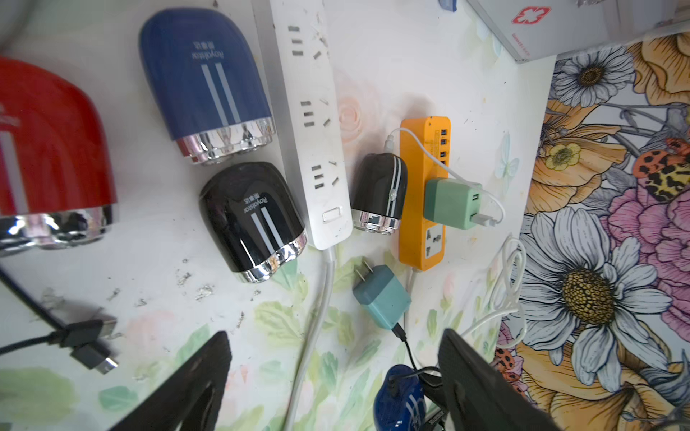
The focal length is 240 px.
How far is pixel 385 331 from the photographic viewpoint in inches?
11.65

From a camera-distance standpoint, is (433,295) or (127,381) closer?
(127,381)

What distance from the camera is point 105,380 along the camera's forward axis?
5.43 inches

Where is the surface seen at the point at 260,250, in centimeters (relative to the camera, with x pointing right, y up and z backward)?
(-4.8, -2.4, -15.0)

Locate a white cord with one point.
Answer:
[318,318]

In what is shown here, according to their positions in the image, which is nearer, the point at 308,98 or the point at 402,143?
the point at 308,98

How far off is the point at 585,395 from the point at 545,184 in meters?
0.431

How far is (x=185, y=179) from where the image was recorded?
5.78 inches

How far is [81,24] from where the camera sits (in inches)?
4.44

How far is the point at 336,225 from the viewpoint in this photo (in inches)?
7.62

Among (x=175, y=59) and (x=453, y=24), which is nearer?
(x=175, y=59)

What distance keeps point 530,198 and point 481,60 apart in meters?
0.420

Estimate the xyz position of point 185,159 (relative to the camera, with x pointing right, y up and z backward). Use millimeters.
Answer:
(-91, 28, -145)

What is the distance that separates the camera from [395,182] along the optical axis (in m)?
0.219

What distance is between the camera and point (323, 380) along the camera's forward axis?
0.244 m

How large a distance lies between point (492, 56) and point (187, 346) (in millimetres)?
489

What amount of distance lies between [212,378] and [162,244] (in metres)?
0.094

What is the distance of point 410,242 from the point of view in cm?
27.6
